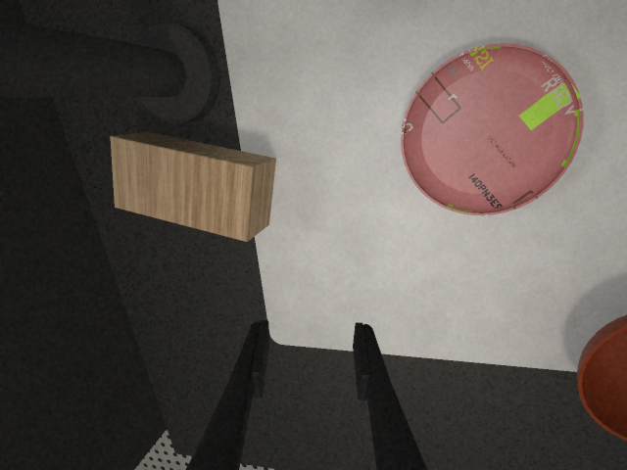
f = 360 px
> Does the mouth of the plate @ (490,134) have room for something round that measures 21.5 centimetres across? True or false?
false
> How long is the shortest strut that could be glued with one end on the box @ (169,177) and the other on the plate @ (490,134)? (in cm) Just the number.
12.2
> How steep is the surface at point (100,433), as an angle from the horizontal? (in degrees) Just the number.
90
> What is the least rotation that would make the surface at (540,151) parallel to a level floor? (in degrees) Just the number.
1
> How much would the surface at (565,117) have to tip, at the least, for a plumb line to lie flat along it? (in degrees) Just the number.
66
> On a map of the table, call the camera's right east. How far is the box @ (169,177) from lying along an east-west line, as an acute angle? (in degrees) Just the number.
9
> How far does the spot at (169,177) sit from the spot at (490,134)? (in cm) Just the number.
28.6
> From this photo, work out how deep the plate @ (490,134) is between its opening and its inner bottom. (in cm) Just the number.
1.0
